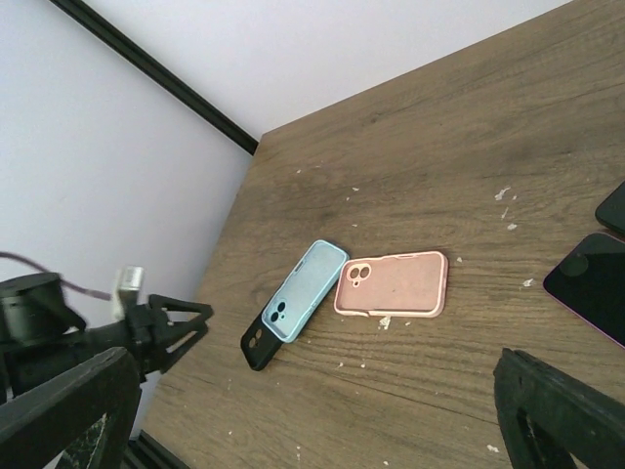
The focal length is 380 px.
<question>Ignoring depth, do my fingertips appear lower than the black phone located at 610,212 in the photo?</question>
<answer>Yes.</answer>
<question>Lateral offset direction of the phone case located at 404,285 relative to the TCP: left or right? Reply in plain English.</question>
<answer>The phone case located at 404,285 lies to the gripper's right.</answer>
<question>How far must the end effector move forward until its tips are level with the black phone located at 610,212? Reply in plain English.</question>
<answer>The along-axis distance from the fingertips to the black phone located at 610,212 works out to 24.4 cm.</answer>
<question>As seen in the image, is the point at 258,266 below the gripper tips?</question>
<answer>No.</answer>
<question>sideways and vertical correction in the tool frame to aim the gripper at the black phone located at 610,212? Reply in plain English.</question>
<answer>The sideways and vertical offset from the gripper's axis to the black phone located at 610,212 is 26.2 cm right and 5.3 cm down.</answer>
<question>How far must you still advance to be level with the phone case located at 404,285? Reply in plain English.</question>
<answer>Along the gripper's pointing direction, the phone case located at 404,285 lies ahead of the fingertips by 31.7 cm.</answer>
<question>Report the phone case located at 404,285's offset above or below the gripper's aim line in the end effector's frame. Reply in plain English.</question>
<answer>The TCP, moving up or down in gripper coordinates to center on the phone case located at 404,285, needs to go 17.7 cm down.</answer>
